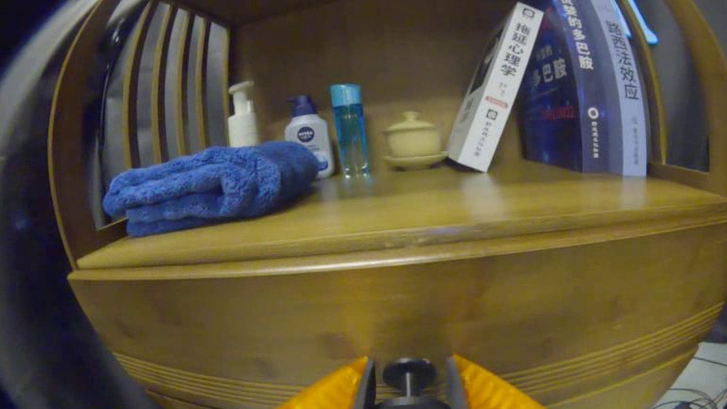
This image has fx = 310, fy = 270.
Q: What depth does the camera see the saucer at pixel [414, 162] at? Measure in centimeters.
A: 37.2 centimeters
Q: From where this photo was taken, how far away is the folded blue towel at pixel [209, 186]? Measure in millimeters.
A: 201 millimeters
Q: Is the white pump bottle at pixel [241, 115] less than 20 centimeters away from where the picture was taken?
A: no
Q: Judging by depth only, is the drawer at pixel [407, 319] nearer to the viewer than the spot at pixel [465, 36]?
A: yes
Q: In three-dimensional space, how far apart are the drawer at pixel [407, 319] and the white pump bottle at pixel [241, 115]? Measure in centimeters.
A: 40.0 centimeters
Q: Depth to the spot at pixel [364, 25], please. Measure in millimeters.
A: 436 millimeters
